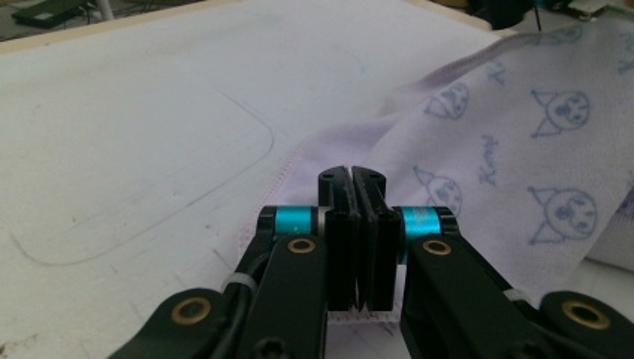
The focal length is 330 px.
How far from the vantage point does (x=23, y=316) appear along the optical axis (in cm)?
12.8

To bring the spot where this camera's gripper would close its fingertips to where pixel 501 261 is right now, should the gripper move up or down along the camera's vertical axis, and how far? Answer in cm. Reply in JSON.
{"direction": "down", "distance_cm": 2.6}

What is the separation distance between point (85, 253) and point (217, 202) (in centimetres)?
6.3

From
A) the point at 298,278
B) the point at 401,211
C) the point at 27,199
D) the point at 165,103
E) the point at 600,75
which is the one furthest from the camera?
the point at 165,103

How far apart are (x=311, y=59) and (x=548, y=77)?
0.674ft

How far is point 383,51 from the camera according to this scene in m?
0.327

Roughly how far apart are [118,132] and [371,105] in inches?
7.05

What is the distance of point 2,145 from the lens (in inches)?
7.45

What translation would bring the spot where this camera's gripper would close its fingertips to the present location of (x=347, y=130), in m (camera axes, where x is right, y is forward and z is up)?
(0.010, 0.102, 0.040)

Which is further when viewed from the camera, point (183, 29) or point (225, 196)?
point (183, 29)

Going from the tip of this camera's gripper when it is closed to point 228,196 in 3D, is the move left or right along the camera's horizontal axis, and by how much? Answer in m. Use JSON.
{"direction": "left", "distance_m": 0.059}

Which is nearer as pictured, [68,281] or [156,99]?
[68,281]

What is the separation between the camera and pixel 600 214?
0.123m

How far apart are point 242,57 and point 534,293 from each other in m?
0.272

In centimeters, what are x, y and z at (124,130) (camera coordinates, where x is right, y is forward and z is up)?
(-12.4, 20.8, 3.1)

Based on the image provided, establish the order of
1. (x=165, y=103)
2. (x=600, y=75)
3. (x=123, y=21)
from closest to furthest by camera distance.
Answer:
(x=600, y=75) < (x=165, y=103) < (x=123, y=21)

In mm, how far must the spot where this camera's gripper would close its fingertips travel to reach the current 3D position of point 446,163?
64

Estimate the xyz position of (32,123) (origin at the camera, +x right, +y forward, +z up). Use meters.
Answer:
(-0.182, 0.205, 0.036)

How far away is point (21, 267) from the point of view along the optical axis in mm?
141

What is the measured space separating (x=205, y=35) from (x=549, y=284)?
33.0cm

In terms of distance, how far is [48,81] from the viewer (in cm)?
23.8

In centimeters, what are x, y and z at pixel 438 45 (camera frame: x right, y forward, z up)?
(13.3, 35.3, 14.6)

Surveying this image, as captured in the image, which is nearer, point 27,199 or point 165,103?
point 27,199

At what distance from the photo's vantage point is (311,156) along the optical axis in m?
0.197

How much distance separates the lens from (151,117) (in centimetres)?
22.0

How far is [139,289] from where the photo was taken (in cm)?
13.9

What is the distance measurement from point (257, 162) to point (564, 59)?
15.9cm
